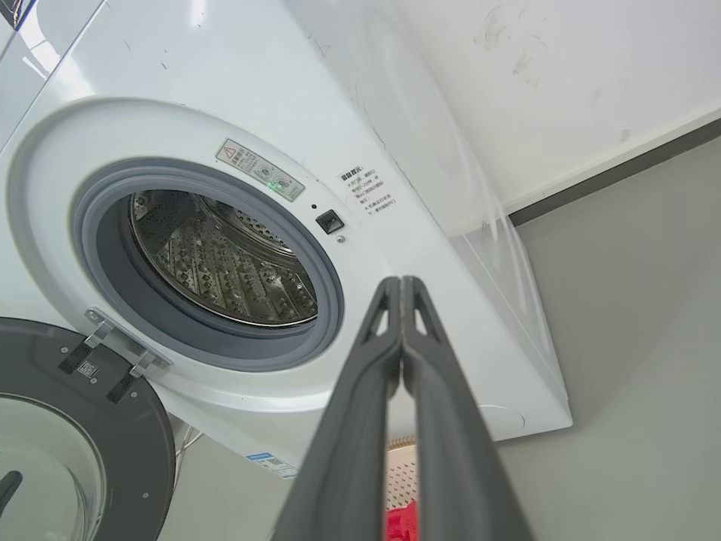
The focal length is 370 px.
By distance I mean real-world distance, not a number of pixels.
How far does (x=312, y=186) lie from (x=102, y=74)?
19.3 centimetres

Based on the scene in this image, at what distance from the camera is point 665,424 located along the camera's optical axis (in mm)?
467

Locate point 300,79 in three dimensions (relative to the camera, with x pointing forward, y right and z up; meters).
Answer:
(0.285, -0.046, 0.146)

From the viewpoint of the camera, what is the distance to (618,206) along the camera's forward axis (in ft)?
2.65

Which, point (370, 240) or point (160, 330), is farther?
point (160, 330)

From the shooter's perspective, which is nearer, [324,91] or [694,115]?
[324,91]

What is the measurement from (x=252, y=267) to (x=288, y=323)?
0.897 ft

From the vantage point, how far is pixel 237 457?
103.0 centimetres

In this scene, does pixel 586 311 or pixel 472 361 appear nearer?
pixel 472 361

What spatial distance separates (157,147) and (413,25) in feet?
2.06

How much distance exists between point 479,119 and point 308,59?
681 mm

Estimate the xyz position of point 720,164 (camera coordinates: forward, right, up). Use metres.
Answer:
(0.699, 0.767, 0.226)

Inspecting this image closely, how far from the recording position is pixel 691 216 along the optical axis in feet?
2.17

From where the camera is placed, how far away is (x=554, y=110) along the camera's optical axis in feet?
2.61

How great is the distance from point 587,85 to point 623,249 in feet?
1.20

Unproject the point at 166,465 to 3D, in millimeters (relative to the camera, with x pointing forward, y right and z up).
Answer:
(599, -302, -304)

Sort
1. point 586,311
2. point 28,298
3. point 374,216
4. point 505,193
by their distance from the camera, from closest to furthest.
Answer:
point 374,216 → point 28,298 → point 586,311 → point 505,193

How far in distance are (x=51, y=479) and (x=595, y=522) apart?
72.5cm

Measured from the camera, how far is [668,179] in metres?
0.77

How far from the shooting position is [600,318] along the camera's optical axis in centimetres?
64.5

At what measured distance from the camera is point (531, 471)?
1.778ft

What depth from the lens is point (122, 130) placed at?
1.201 feet

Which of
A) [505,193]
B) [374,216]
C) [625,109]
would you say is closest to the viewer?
[374,216]
